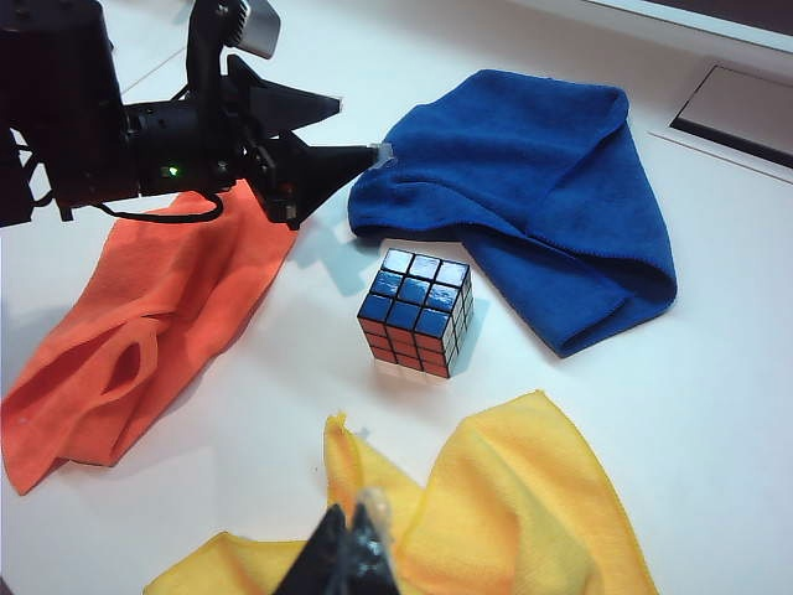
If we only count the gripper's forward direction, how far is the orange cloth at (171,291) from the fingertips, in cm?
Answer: 28.5
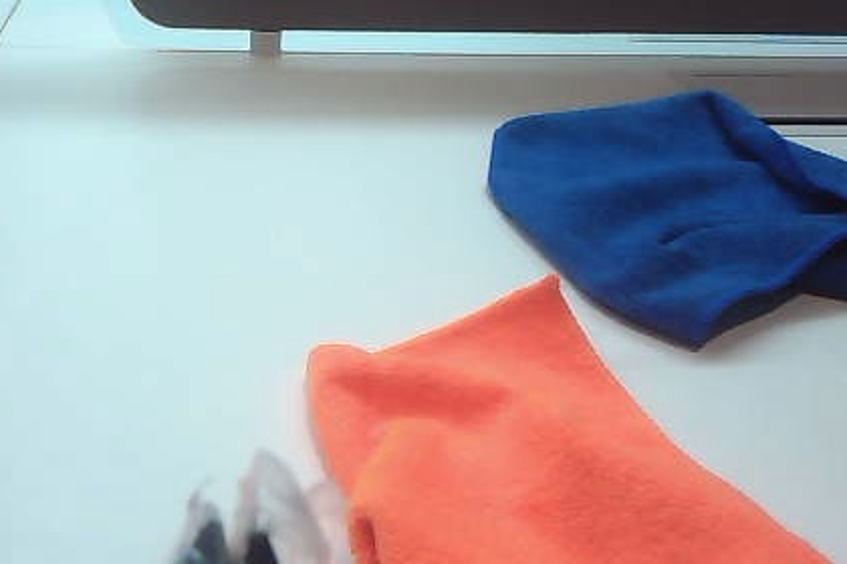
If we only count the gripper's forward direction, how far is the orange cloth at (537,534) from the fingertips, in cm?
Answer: 13.1
